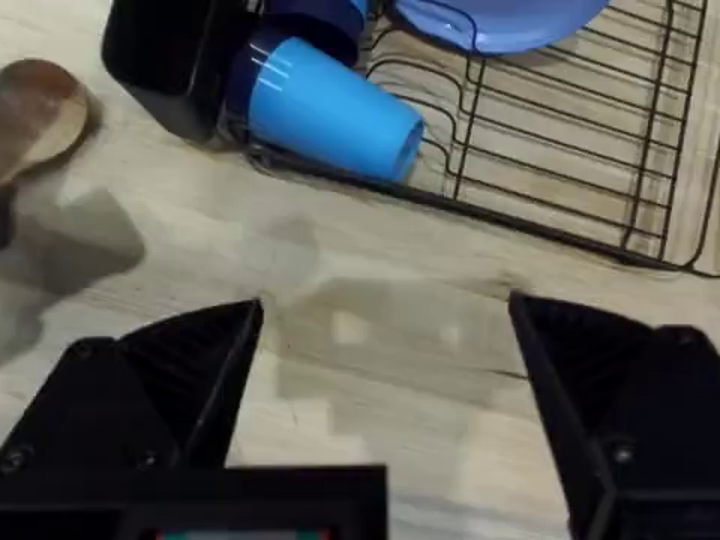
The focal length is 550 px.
depth check: the spot at (227, 215) beyond the spot at (288, 84)? Yes or no?
yes

please estimate depth for the rack at (567, 167)
Use a full sentence.
Judging by eye, the rack at (567, 167) is 473mm from the camera.

How far apart, point to point, are the rack at (567, 167) and the spot at (668, 132)? Use a full sentence.
The distance from the rack at (567, 167) to the spot at (668, 132) is 104mm.

